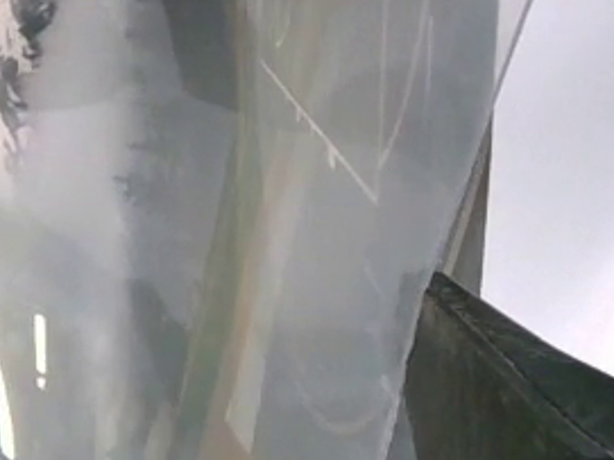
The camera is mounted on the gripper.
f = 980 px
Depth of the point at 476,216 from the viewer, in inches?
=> I'd say 9.2 in.
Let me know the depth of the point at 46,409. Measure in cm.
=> It's 31.8 cm away.
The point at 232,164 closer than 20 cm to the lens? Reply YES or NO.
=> NO
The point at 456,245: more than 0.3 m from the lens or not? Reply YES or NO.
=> NO
